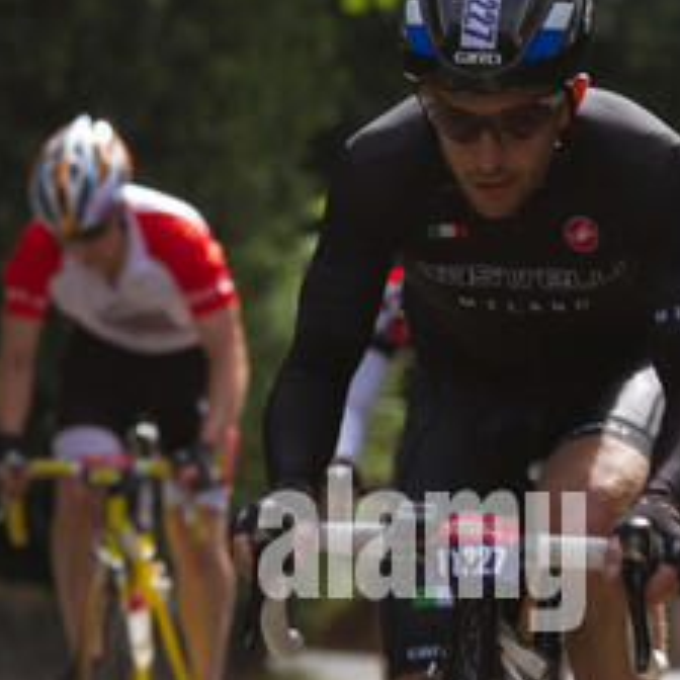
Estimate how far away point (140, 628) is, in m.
18.672
